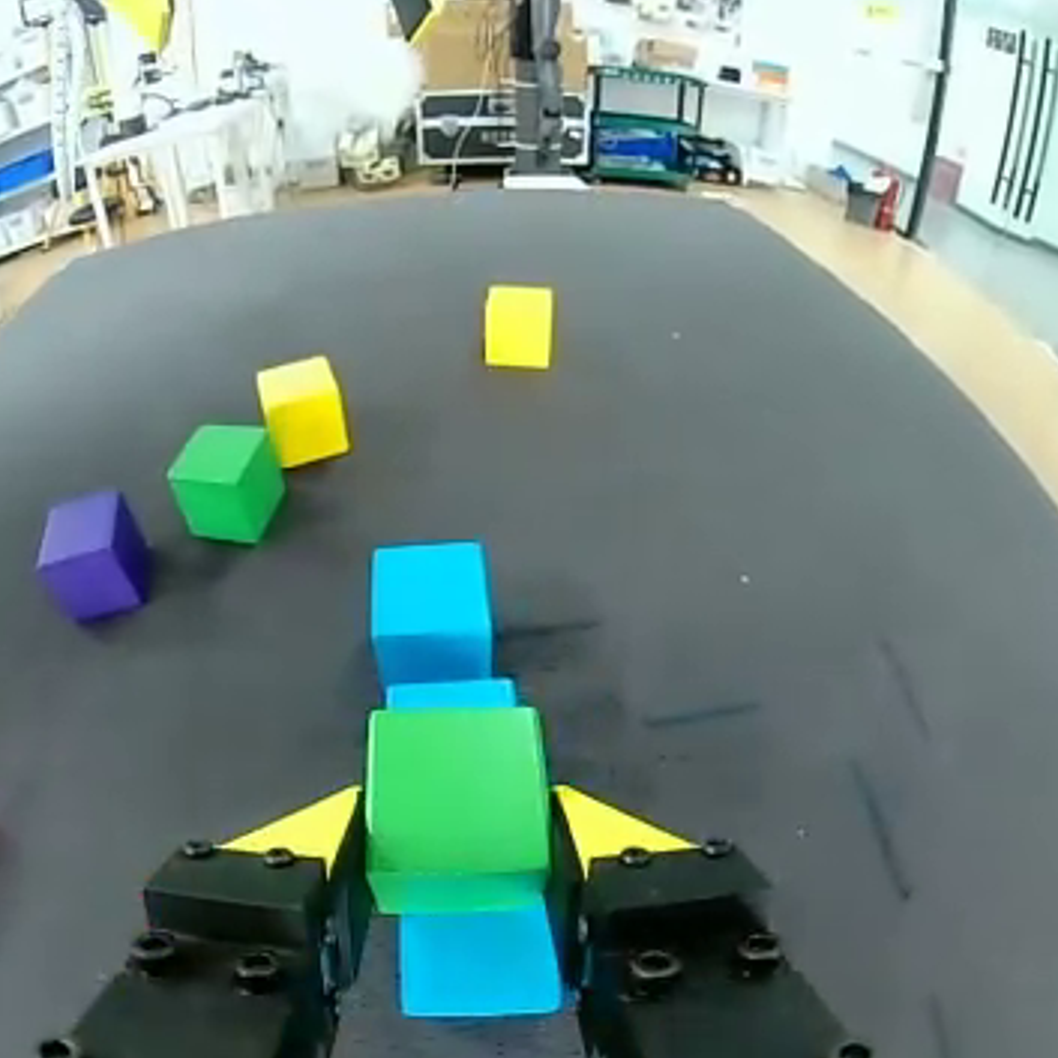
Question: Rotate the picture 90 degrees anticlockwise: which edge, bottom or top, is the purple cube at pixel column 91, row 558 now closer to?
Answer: bottom

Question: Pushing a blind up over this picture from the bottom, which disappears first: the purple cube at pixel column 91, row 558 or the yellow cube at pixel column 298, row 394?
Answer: the purple cube

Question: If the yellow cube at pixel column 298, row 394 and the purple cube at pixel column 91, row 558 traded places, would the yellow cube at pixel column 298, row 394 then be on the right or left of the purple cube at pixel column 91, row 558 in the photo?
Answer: left

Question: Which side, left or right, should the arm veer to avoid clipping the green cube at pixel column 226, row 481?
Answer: right

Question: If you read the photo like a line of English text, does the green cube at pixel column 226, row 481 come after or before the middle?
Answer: before

